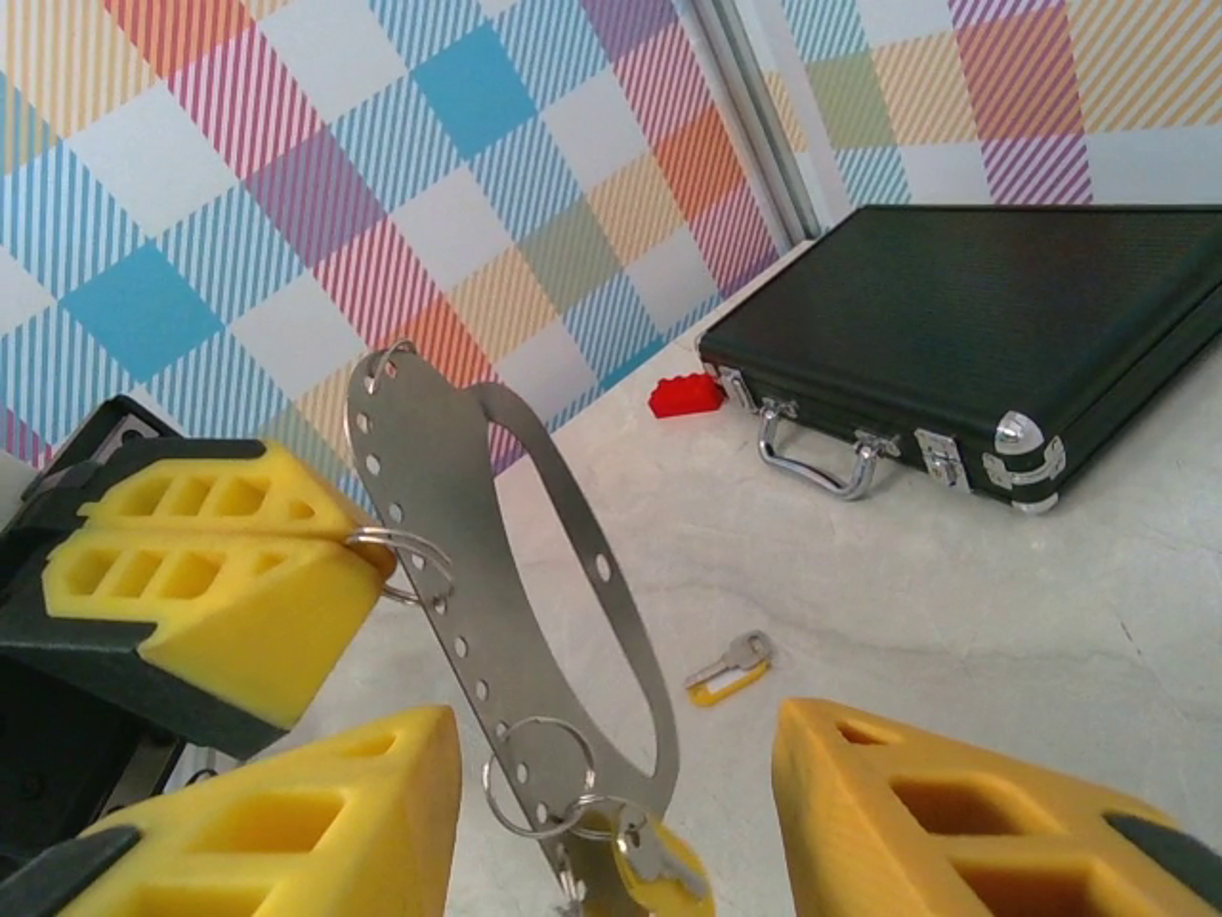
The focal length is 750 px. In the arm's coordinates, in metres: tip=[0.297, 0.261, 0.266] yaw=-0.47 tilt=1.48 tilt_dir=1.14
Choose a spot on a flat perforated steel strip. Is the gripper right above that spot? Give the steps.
Flat perforated steel strip: at (461, 575)
Where the gripper would land: below the picture
Error right in the picture: about -0.036 m
Error up in the picture: about 0.056 m
Picture right, in the arm's axes = (cos(yaw), sin(yaw)) = (cos(-0.47), sin(-0.47)) = (0.892, -0.453)
Picture up, in the arm's axes = (-sin(yaw), cos(yaw)) = (0.453, 0.892)
Move = error right * picture right + error up * picture up = -0.036 * (0.892, -0.453) + 0.056 * (0.453, 0.892) = (-0.007, 0.066) m
Goal = tip + move = (0.297, 0.261) + (-0.007, 0.066) = (0.290, 0.327) m
Length of the move = sqrt((-0.007)^2 + 0.066^2) = 0.066 m
Lined up (within 0.02 m)? 0.066 >= 0.02, so no
